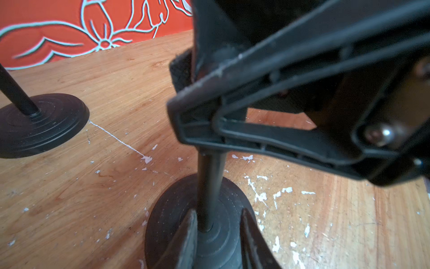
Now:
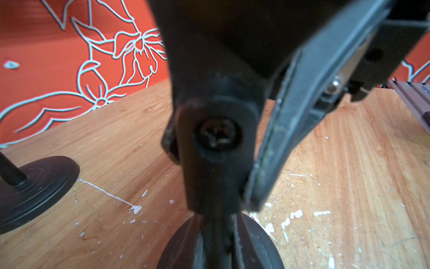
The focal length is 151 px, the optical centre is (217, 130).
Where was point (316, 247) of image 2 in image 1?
[298, 216]
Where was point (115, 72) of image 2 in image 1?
[123, 13]
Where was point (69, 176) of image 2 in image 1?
[81, 116]
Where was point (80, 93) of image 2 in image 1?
[83, 28]
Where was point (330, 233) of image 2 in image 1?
[311, 209]
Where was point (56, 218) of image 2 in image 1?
[71, 153]
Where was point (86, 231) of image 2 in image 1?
[101, 169]
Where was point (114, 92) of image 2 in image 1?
[119, 35]
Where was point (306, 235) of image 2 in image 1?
[292, 207]
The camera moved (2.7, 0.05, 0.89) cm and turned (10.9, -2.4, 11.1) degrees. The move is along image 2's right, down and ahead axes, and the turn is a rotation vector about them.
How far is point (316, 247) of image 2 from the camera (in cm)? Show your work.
Same point in image 1: (298, 216)
Lens distortion: small, but non-square pixels can throw off triangulation
Estimated depth ≈ 14.8 cm
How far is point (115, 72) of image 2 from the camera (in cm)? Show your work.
Same point in image 1: (123, 13)
Lens distortion: small, but non-square pixels can throw off triangulation
Estimated depth ≈ 49.1 cm
